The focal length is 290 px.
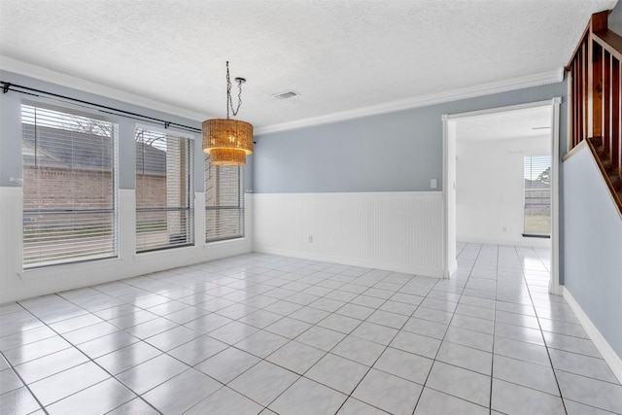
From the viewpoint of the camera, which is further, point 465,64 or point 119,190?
point 119,190

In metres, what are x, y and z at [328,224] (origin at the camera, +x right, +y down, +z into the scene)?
(0.31, 0.30, 5.21)

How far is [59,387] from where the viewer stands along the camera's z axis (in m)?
1.74

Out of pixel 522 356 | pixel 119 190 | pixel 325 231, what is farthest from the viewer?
pixel 325 231

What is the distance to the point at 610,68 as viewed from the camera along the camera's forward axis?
2.21 meters

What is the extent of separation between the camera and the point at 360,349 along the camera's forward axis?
7.15ft

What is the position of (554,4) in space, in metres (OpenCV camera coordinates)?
(1.86, -1.55, 2.21)

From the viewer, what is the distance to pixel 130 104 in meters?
4.14

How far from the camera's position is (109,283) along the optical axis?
12.8ft

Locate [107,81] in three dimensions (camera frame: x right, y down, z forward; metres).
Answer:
(-2.55, -1.58, 3.63)

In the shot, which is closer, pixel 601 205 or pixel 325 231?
pixel 601 205

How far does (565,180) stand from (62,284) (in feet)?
19.7

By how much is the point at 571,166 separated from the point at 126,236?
5.48 m

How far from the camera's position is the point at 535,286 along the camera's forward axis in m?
3.73

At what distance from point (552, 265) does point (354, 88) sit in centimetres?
327

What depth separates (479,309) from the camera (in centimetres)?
296

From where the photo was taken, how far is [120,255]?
4051mm

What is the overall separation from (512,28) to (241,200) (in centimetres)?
495

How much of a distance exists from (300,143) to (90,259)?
3.72 metres

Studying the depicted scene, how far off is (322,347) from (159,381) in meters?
1.10

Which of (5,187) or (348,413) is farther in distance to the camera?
(5,187)

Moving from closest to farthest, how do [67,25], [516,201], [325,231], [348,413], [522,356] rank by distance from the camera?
[348,413] → [522,356] → [67,25] → [325,231] → [516,201]

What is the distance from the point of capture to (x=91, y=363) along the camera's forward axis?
2.00m
